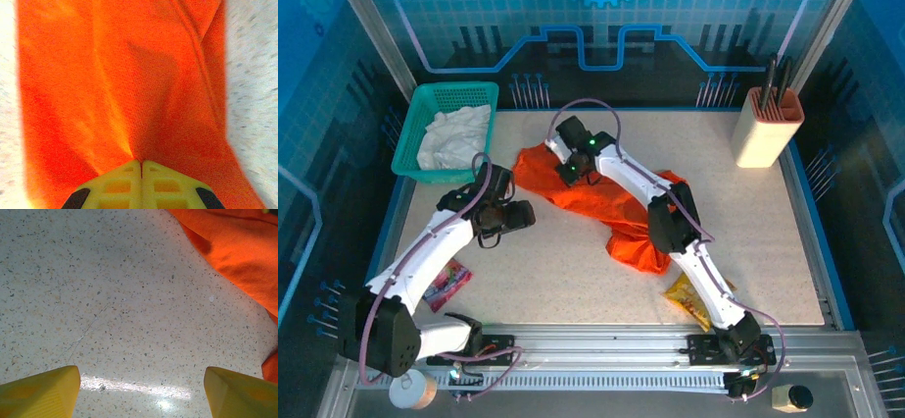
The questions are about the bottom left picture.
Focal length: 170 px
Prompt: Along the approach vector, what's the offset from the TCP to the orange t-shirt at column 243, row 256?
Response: 0.149 metres.

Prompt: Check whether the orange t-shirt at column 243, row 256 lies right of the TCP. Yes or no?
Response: Yes.

